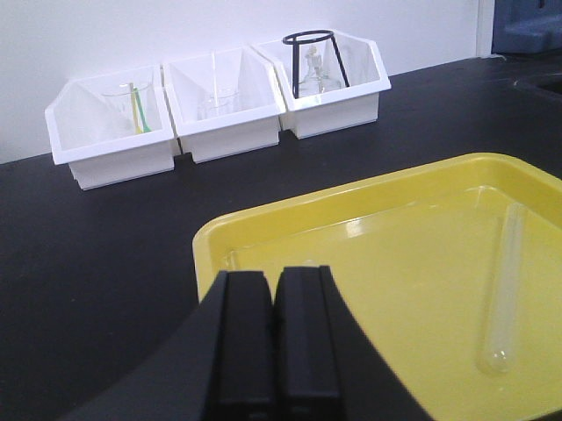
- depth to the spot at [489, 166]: 17.8 in.
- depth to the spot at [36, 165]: 28.9 in.
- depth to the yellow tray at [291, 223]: 17.0 in.
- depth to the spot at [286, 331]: 3.4 in.
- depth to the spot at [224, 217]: 16.7 in.
